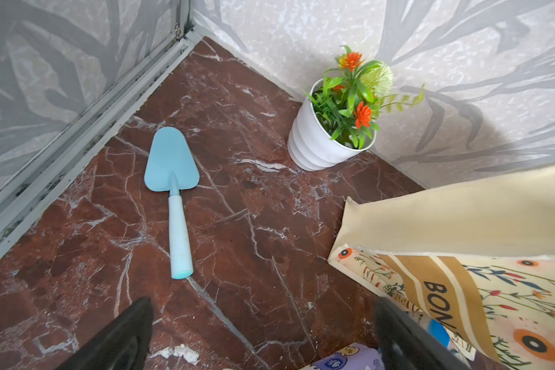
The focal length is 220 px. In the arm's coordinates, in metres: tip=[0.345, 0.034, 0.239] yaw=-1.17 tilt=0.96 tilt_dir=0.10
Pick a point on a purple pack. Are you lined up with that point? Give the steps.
Purple pack: at (354, 363)
Going straight down, the gripper lands at: (197, 299)
Gap right in the picture ≈ 0.201 m
Gap up in the picture ≈ -0.071 m
Picture right, in the arm's axes = (cos(yaw), sin(yaw)) = (cos(-1.17), sin(-1.17)) = (0.390, -0.921)
Picture up, in the arm's axes = (-sin(yaw), cos(yaw)) = (0.921, 0.390)
Move = gap right × picture right + gap up × picture up = 0.201 × (0.390, -0.921) + (-0.071) × (0.921, 0.390) = (0.013, -0.213) m
New position = tip + move = (0.345, 0.034) + (0.013, -0.213) = (0.358, -0.179) m
Length of the move = √(0.013² + (-0.213)²) = 0.213 m
Lined up (within 0.02 m)? 0.213 ≥ 0.02, so no
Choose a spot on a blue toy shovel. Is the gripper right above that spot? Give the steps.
Blue toy shovel: at (172, 174)
Going straight down, the gripper lands at: (197, 299)
Gap right in the picture ≈ -0.056 m
Gap up in the picture ≈ 0.155 m
Picture right, in the arm's axes = (cos(yaw), sin(yaw)) = (cos(-1.17), sin(-1.17)) = (0.390, -0.921)
Picture up, in the arm's axes = (-sin(yaw), cos(yaw)) = (0.921, 0.390)
Move = gap right × picture right + gap up × picture up = -0.056 × (0.390, -0.921) + 0.155 × (0.921, 0.390) = (0.121, 0.112) m
New position = tip + move = (0.345, 0.034) + (0.121, 0.112) = (0.466, 0.146) m
Length of the move = √(0.121² + 0.112²) = 0.165 m
Lined up (within 0.02 m)? 0.165 ≥ 0.02, so no
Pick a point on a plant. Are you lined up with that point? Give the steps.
Plant: at (352, 98)
Going straight down, the gripper lands at: (197, 299)
Gap right in the picture ≈ 0.139 m
Gap up in the picture ≈ 0.216 m
Picture right, in the arm's axes = (cos(yaw), sin(yaw)) = (cos(-1.17), sin(-1.17)) = (0.390, -0.921)
Picture up, in the arm's axes = (-sin(yaw), cos(yaw)) = (0.921, 0.390)
Move = gap right × picture right + gap up × picture up = 0.139 × (0.390, -0.921) + 0.216 × (0.921, 0.390) = (0.253, -0.044) m
New position = tip + move = (0.345, 0.034) + (0.253, -0.044) = (0.598, -0.010) m
Length of the move = √(0.253² + (-0.044)²) = 0.257 m
Lined up (within 0.02 m)? 0.257 ≥ 0.02, so no
